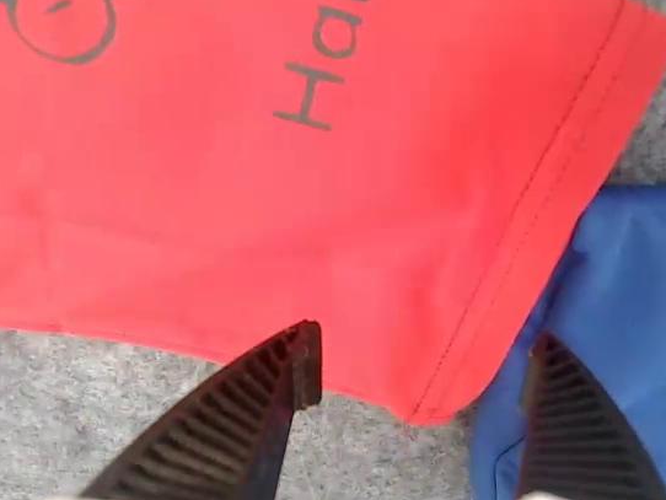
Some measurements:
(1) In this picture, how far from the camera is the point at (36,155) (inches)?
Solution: Around 6.9 in
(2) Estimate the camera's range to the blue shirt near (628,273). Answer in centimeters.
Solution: Around 15.7 cm
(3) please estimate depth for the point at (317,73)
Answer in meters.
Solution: Around 0.161 m
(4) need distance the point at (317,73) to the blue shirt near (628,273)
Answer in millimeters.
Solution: Around 107 mm
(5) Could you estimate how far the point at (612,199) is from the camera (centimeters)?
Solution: Around 15.3 cm
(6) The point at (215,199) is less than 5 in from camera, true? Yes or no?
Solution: No
